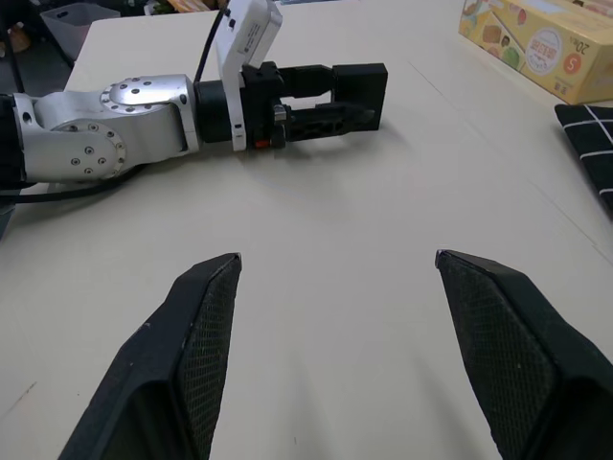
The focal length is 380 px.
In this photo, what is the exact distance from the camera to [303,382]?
183mm

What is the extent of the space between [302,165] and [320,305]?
0.131m

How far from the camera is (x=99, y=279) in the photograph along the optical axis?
0.226 metres

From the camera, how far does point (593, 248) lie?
0.804 feet

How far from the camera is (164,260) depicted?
0.778 feet

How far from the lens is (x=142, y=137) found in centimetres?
27.3

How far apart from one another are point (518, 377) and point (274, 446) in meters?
0.130

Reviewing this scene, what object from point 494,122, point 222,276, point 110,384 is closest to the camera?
point 110,384

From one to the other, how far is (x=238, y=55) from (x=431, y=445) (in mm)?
249

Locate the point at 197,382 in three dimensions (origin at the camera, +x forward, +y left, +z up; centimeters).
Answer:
(6.6, 1.8, -2.7)

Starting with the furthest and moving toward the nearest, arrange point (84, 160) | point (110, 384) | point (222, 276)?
point (84, 160) > point (222, 276) > point (110, 384)

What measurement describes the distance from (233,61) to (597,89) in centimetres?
32.4

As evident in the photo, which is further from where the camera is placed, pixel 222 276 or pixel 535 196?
pixel 535 196

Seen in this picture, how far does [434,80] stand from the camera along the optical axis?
1.372 ft

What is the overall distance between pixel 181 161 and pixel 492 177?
249mm

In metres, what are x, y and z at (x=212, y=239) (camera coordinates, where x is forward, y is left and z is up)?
(0.250, 0.059, -0.006)

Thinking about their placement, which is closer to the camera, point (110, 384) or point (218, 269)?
point (110, 384)

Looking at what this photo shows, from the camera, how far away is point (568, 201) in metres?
0.277

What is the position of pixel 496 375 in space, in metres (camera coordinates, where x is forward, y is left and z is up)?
(0.073, -0.038, -0.028)

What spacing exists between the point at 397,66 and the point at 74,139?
1.153 feet

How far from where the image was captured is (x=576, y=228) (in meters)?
0.258

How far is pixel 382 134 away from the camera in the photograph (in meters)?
0.335

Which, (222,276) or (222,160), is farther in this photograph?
(222,160)
